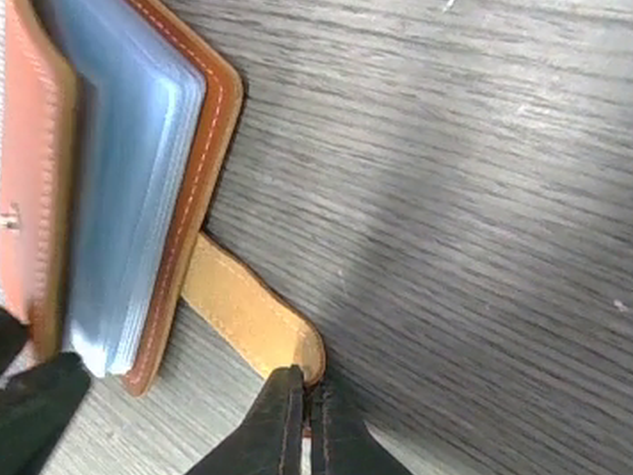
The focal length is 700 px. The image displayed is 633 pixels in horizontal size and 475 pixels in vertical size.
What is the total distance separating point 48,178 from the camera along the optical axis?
149 millimetres

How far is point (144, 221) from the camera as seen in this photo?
6.20 inches

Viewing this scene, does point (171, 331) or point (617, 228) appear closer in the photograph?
point (617, 228)

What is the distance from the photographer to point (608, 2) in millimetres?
95

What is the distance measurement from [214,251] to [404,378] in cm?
5.7

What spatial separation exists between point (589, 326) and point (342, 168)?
0.178 feet

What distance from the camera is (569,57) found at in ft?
0.328

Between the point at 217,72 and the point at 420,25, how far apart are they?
4.8 centimetres

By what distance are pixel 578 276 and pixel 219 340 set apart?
9.8cm

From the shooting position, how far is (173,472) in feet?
0.685

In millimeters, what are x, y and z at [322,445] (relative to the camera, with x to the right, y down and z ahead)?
(1, 31, 102)

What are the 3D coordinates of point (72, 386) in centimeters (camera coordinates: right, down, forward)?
(-5.9, 3.6, 16.5)

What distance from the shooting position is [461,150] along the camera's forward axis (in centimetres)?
11.5

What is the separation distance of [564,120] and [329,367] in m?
0.072

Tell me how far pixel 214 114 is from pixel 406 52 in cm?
4.7

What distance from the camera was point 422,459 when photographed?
0.134m

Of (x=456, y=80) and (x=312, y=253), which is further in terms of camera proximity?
(x=312, y=253)

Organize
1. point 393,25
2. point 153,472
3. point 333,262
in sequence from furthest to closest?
point 153,472 → point 333,262 → point 393,25

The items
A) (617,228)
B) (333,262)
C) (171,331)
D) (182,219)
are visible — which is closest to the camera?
(617,228)

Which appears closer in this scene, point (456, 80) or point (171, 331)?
point (456, 80)

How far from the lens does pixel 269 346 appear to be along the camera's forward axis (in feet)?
0.514

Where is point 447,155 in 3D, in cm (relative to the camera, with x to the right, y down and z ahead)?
(2.2, -1.3, 11.7)

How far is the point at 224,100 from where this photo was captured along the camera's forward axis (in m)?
0.147
